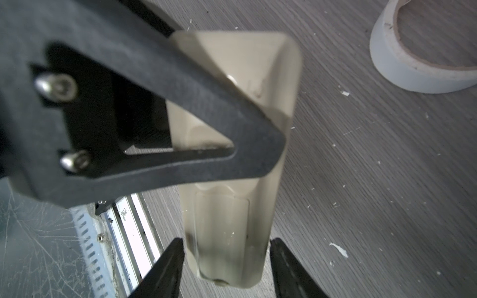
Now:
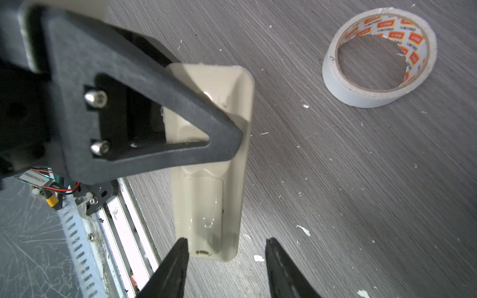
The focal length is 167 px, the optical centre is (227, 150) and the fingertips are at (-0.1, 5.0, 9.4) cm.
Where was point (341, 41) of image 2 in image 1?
[401, 2]
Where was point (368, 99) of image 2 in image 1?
[443, 80]
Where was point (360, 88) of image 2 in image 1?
[431, 66]
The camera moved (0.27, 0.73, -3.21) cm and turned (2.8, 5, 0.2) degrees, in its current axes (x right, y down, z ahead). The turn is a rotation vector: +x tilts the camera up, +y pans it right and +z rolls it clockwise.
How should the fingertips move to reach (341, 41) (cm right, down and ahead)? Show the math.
Match in image 1: (401, 2)
Lens distortion: small
Corrected for the turn = (401, 2) rotated by (-2.8, -5, -0.2) degrees = (367, 26)
Disparity in x = 367 - 341 = 26 px
Pixels from centre = 367 - 227 = 140 px
Depth = (focal length * move right - pixels from centre * move ahead) / disparity = (167 * 0.27 - 140 * (-3.21)) / 26 = (45.09 - (-449.4)) / 26 = 494.49 / 26 = 19.0 cm
Right of the camera ~ 13.0 cm
Down from the camera ~ -11.7 cm
From the fingertips = (right, down, depth) - fingertips = (13.0, -11.7, 19.0) - (-0.1, 5.0, 9.4) = (13.1, -16.7, 9.6) cm
Between the fingers? no
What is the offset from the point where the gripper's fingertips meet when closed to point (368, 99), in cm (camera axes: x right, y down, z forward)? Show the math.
Match in image 1: (443, 80)
Lens distortion: small
Corrected for the turn = (443, 80) rotated by (-2.8, -5, -0.2) degrees = (404, 95)
Disparity in x = 404 - 368 = 36 px
Pixels from centre = 404 - 227 = 177 px
Depth = (focal length * move right - pixels from centre * move ahead) / disparity = (167 * 0.27 - 177 * (-3.21)) / 36 = (45.09 - (-568.17)) / 36 = 613.26 / 36 = 17.0 cm
Right of the camera ~ 14.4 cm
Down from the camera ~ -4.9 cm
From the fingertips = (right, down, depth) - fingertips = (14.4, -4.9, 17.0) - (-0.1, 5.0, 9.4) = (14.5, -9.9, 7.6) cm
Between the fingers? no
